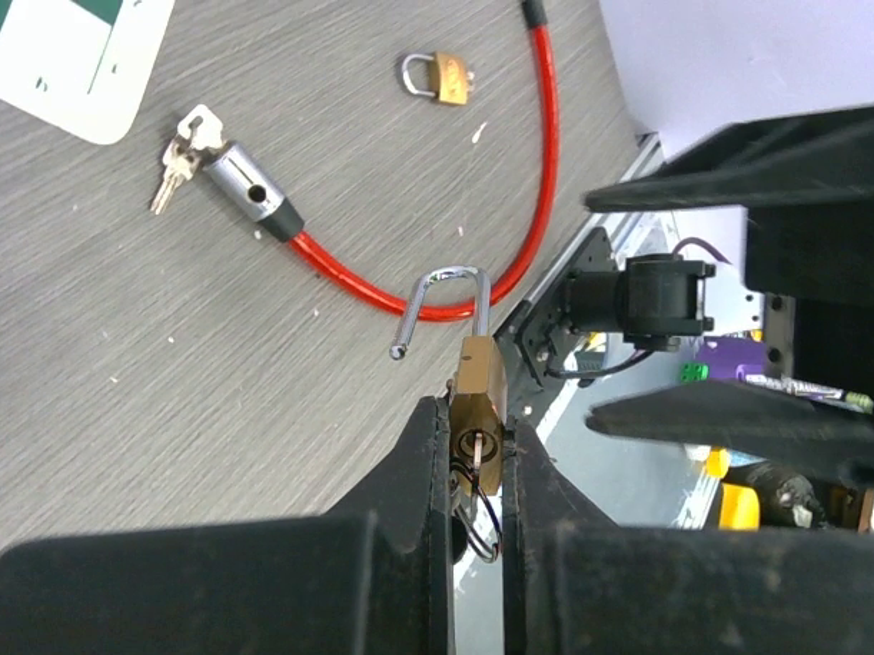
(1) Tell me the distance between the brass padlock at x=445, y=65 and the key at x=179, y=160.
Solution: about 23.0 cm
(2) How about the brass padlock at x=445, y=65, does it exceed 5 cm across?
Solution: no
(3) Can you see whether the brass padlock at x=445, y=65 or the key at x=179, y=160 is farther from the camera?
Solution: the brass padlock
